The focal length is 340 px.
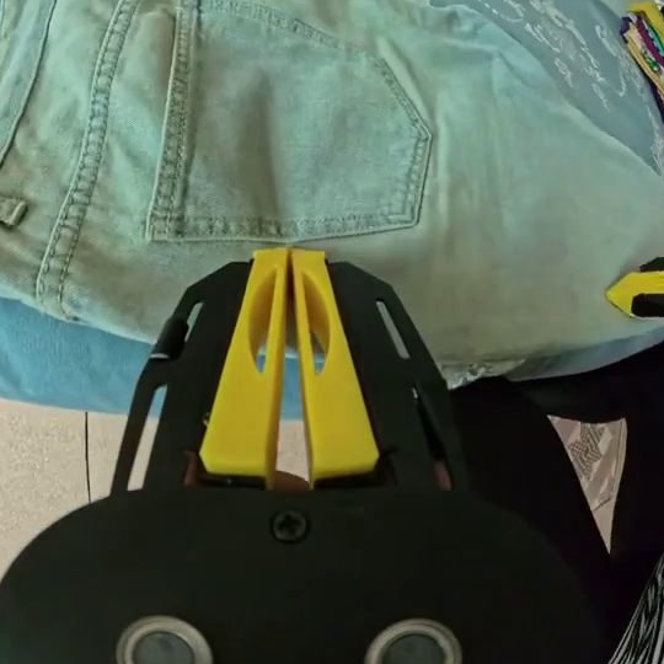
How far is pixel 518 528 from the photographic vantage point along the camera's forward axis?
2.20 inches

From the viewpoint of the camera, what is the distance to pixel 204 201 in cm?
18.8

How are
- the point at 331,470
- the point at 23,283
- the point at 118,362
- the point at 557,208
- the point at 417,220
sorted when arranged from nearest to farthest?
the point at 331,470
the point at 23,283
the point at 118,362
the point at 417,220
the point at 557,208

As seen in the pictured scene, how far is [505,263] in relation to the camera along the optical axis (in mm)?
285

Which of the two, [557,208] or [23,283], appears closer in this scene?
[23,283]

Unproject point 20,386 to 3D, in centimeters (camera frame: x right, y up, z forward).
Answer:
(-20.2, -4.8, 16.9)

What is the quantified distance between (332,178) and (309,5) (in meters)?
0.172

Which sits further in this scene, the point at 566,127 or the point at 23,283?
the point at 566,127

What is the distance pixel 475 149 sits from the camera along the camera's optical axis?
0.925ft

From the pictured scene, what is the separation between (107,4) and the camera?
0.453 feet

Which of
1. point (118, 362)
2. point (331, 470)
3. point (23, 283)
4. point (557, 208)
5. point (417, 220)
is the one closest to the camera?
point (331, 470)

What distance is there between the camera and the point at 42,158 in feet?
0.483

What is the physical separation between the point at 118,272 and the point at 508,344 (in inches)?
11.46

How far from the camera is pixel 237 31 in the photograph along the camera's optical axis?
18.9cm

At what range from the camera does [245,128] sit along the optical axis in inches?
7.91

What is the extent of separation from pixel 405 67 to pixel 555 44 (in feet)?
1.475

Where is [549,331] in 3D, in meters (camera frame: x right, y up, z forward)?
(0.203, -0.007, 0.293)

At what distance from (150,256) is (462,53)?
37.9 centimetres

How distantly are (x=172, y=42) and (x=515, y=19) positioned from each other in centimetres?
56.5

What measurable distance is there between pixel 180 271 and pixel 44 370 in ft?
0.375

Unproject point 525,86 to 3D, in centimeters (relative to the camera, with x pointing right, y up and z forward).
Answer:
(25.3, 28.5, 32.0)

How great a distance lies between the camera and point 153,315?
16.9 centimetres

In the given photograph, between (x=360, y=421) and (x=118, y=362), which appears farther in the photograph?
(x=118, y=362)
